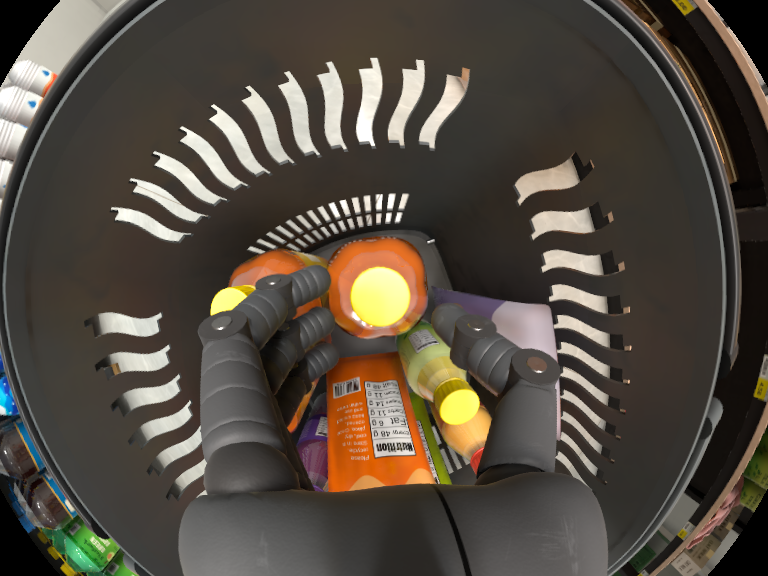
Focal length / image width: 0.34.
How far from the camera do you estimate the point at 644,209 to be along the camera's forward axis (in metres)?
0.072

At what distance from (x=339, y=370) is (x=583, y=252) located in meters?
0.322

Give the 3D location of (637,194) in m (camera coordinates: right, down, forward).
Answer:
(0.115, -0.043, 0.073)

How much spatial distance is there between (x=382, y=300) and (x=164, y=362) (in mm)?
566

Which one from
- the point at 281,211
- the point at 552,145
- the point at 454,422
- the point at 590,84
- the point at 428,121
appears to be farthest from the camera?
the point at 428,121

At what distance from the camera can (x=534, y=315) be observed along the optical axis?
14.8 cm

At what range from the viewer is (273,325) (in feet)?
0.287

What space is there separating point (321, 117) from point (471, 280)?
10.13 inches

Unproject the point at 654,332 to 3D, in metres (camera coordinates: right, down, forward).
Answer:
(0.140, 0.023, 0.082)

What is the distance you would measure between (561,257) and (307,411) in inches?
21.41

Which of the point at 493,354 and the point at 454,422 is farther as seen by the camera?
the point at 454,422

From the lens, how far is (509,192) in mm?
170

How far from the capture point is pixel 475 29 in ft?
0.200

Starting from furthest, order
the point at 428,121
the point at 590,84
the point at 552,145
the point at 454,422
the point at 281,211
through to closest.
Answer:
the point at 428,121
the point at 281,211
the point at 454,422
the point at 552,145
the point at 590,84

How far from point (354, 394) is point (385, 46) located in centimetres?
32.3

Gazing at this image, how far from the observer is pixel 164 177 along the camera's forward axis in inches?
3.87

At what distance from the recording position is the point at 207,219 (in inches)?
6.28

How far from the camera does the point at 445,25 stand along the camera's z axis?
0.203 ft

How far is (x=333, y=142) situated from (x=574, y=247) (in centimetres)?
40.1

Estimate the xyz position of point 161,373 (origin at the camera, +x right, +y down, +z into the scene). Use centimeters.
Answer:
(-17.6, 6.8, 14.6)

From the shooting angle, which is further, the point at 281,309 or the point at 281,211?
the point at 281,211

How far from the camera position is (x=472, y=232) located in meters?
0.261
